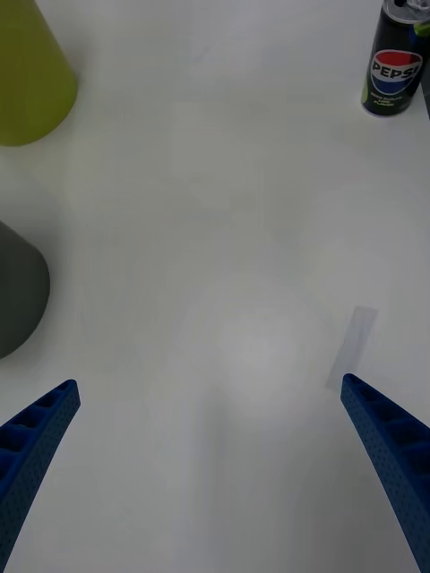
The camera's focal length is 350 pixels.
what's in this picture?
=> a pale tabletop with a pepsi can, a yellow-green object, a dark grey rounded object and a strip of something clear or whitish, with two blue gripper fingers at the bottom.
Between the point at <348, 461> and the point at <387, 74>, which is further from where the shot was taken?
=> the point at <387, 74>
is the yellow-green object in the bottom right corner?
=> no, it's in the top left
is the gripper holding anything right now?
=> no, the gripper is open and there's nothing between its fingers.
